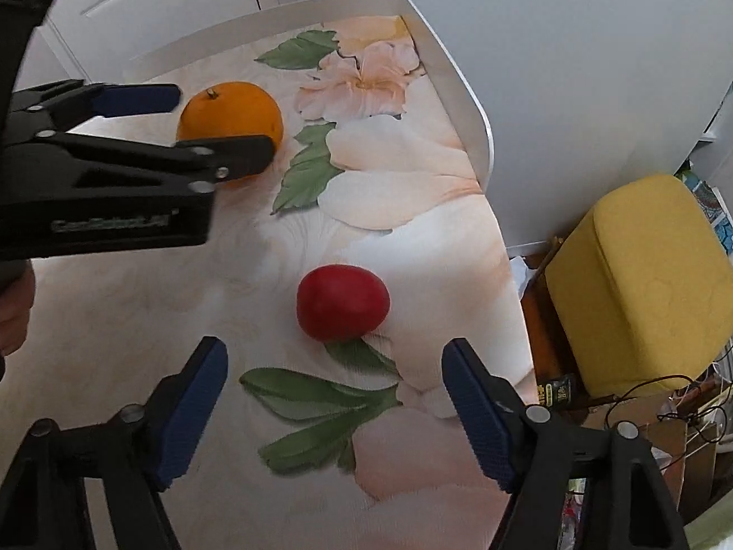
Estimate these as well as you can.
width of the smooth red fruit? around 34 millimetres
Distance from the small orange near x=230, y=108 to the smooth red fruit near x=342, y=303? around 109 millimetres
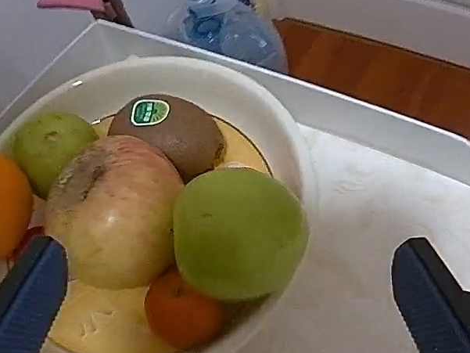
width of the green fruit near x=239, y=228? around 52 millimetres
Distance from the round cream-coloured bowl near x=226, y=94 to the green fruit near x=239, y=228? around 118 millimetres
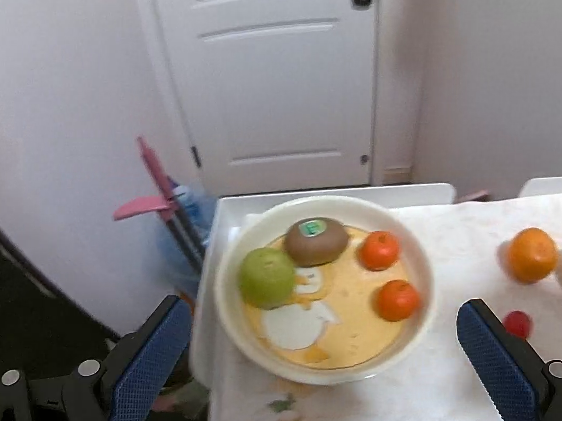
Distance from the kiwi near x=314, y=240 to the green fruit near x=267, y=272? around 58 millimetres
